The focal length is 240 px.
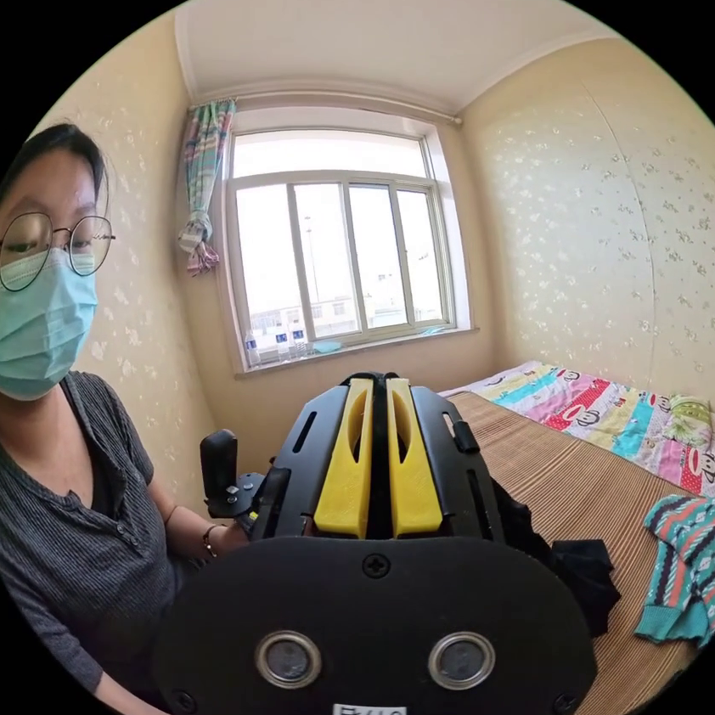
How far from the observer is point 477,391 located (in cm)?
129.0

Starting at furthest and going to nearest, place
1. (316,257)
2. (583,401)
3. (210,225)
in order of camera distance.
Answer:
1. (316,257)
2. (210,225)
3. (583,401)

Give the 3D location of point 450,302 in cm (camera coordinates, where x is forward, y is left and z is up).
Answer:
(209.0, -86.0, 52.4)

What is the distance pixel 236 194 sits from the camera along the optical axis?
5.065ft

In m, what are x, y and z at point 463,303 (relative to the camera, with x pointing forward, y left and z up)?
(1.971, -0.935, 0.496)

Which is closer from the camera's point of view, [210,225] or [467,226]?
[210,225]

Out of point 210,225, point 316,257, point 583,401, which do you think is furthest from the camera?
point 316,257

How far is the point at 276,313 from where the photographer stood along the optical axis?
1739mm

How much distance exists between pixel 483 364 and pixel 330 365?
4.542 feet

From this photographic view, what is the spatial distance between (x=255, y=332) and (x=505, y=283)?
2.096 metres

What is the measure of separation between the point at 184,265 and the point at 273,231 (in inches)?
27.92

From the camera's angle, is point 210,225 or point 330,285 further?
point 330,285

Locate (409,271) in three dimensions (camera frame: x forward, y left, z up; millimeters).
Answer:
(2015, -454, 771)

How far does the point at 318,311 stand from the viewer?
1.832 metres

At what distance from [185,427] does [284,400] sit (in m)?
0.720

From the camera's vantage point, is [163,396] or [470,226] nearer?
[163,396]

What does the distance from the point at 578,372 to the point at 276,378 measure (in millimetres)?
2178

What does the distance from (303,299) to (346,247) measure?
0.556m

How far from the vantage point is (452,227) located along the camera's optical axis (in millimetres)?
1896

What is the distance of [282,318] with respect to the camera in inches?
69.00

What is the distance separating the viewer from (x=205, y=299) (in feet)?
4.800

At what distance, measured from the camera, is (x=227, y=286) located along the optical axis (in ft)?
4.896

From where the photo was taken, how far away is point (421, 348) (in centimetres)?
185.7
